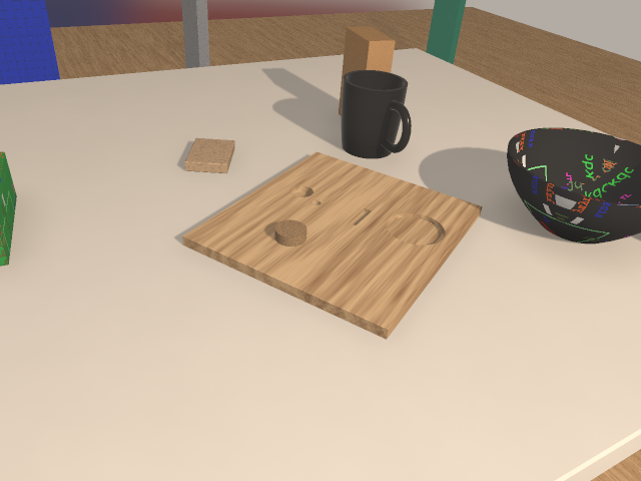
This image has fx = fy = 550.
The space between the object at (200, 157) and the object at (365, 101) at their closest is 126 millimetres.
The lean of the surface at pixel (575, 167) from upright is 36°.
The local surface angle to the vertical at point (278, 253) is 90°.
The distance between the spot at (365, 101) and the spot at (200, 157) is 189 millimetres.
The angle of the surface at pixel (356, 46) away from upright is 0°.
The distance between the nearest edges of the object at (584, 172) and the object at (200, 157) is 284 millimetres.
